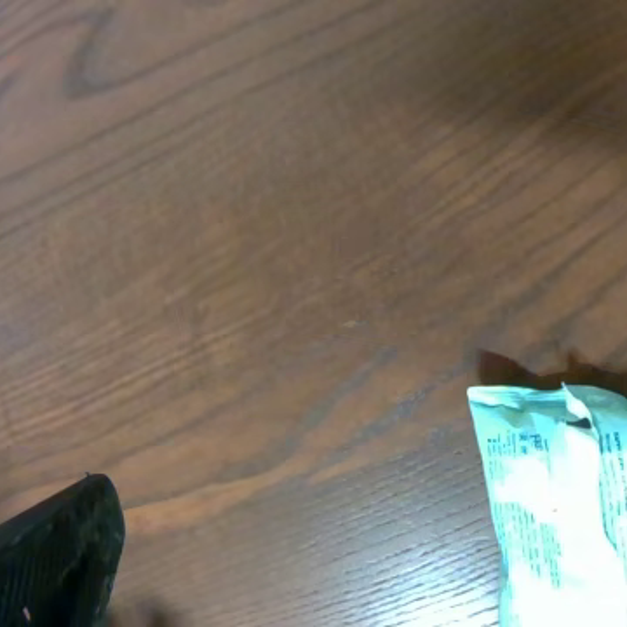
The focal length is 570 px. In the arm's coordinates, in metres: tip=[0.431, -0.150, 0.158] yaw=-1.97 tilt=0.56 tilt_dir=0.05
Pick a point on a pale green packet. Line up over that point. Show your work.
Pale green packet: at (573, 446)
Spot straight below the gripper: (485, 420)
Offset right in the image ≈ 0.035 m
Offset up in the image ≈ -0.008 m
Image right, in the arm's axes = (cos(yaw), sin(yaw)) = (cos(-1.97), sin(-1.97)) = (-0.389, -0.921)
Image up, in the arm's axes = (-sin(yaw), cos(yaw)) = (0.921, -0.389)
Move = offset right * image right + offset up * image up = 0.035 * (-0.389, -0.921) + (-0.008) * (0.921, -0.389) = (-0.021, -0.029) m
New position = tip + move = (0.431, -0.150) + (-0.021, -0.029) = (0.410, -0.179) m
Length of the move = sqrt((-0.021)^2 + (-0.029)^2) = 0.036 m
Already lined up (within 0.02 m)? 0.036 >= 0.02, so no
